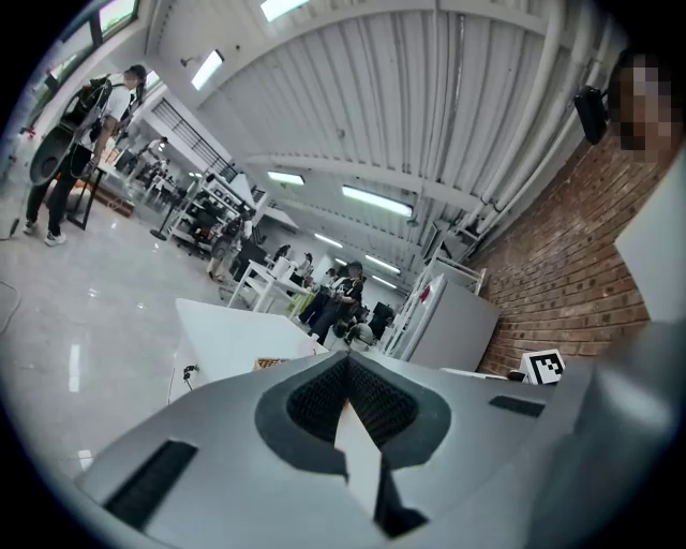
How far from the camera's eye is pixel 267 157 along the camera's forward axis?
123.17 inches

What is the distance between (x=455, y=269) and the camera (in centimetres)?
161.9

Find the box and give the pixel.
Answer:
(268, 362)

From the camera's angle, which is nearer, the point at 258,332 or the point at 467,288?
the point at 258,332

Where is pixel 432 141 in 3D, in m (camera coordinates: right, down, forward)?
(0.973, -1.467, 1.390)

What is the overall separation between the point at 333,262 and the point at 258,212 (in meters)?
2.80

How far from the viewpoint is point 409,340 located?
42.11 inches

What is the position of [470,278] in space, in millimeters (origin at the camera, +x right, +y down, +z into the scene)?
(1409, 75, 1572)

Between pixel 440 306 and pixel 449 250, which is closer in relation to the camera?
pixel 440 306

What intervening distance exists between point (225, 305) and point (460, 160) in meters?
3.62

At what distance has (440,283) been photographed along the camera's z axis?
109.7 centimetres

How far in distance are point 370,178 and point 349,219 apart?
2086 mm

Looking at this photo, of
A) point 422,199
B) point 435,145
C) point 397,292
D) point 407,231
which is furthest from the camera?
point 397,292

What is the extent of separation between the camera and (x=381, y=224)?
3.83 metres

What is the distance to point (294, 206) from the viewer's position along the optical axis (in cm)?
463.9

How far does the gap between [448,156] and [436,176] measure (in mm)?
359

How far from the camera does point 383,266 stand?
475.5 cm

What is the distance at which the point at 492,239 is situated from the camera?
1735 millimetres
